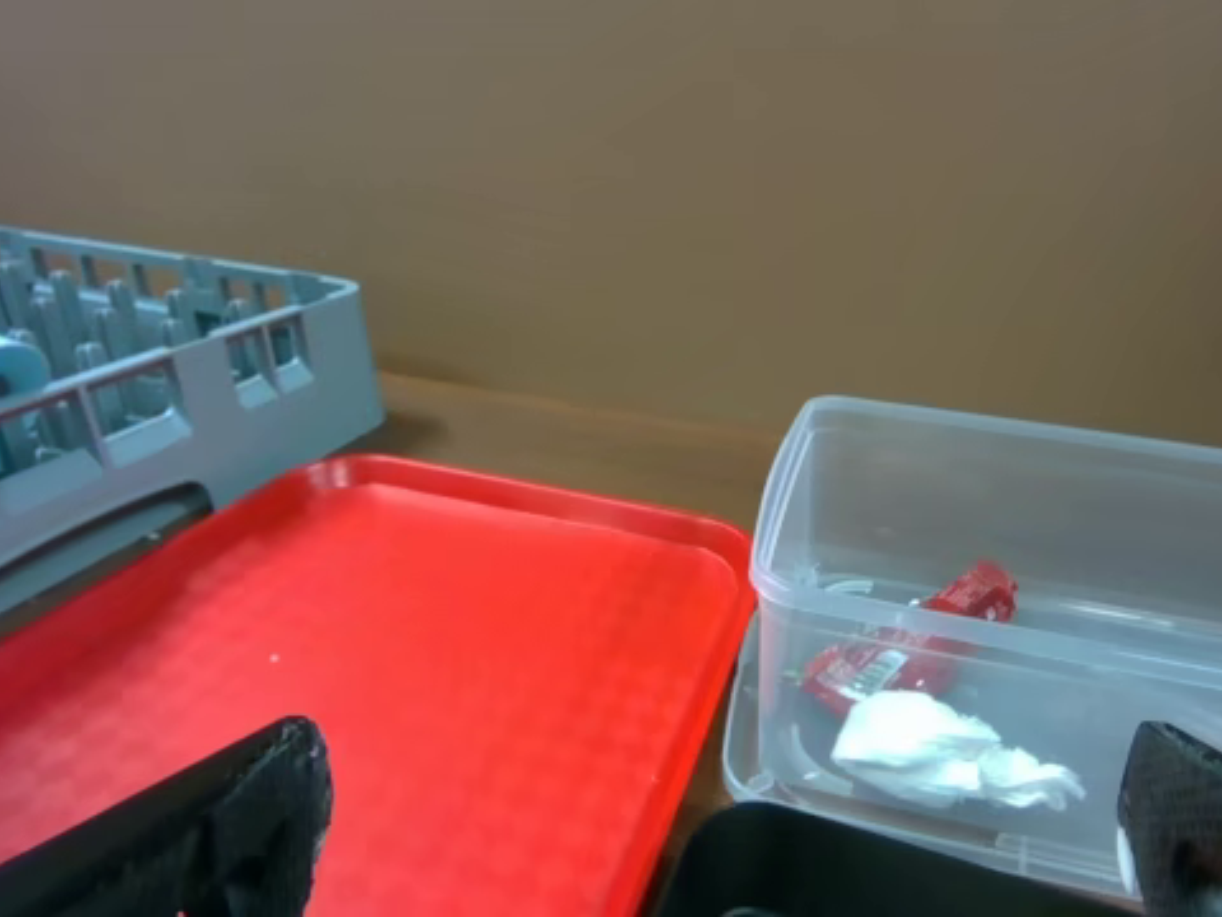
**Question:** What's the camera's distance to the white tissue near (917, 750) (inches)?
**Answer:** 11.6 inches

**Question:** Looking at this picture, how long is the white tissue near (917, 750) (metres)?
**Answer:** 0.071 metres

